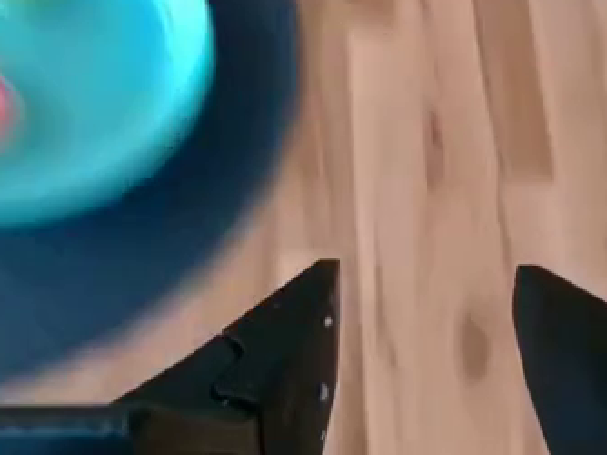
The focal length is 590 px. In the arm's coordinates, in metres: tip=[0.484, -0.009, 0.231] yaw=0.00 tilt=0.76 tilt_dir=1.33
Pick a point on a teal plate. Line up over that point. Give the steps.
Teal plate: pixel (102, 51)
Going straight down, the gripper lands at: (317, 379)
Gap right in the picture ≈ -0.129 m
Gap up in the picture ≈ 0.170 m
Picture right, in the arm's axes = (cos(yaw), sin(yaw)) = (cos(0.00), sin(0.00)) = (1.000, 0.000)
Picture up, in the arm's axes = (-sin(yaw), cos(yaw)) = (0.000, 1.000)
Move = gap right * picture right + gap up * picture up = -0.129 * (1.000, 0.000) + 0.170 * (0.000, 1.000) = (-0.129, 0.170) m
Target = tip + move = (0.484, -0.009) + (-0.129, 0.170) = (0.355, 0.161) m
Distance to move = sqrt((-0.129)^2 + 0.170^2) = 0.213 m
Already lined up (within 0.02 m)? 0.213 >= 0.02, so no
